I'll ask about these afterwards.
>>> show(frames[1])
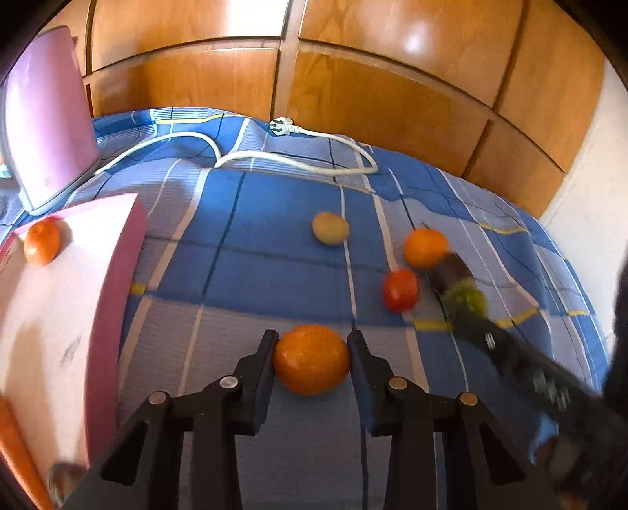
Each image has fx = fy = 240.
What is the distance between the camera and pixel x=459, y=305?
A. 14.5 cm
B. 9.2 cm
A.
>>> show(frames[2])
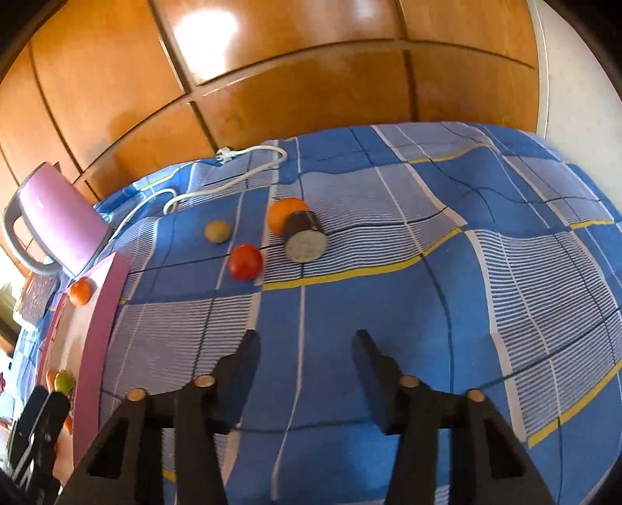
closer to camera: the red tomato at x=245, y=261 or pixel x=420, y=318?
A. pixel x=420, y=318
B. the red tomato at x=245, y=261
A.
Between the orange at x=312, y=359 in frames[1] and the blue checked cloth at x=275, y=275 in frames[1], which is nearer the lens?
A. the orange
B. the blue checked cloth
A.
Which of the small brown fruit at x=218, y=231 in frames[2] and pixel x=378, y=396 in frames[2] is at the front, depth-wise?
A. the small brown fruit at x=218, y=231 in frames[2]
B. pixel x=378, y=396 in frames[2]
B.
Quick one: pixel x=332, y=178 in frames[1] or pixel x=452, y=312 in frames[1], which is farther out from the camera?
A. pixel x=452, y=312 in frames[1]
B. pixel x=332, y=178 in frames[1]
B.
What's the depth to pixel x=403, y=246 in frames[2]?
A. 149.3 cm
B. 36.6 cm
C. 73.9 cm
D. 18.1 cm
D.
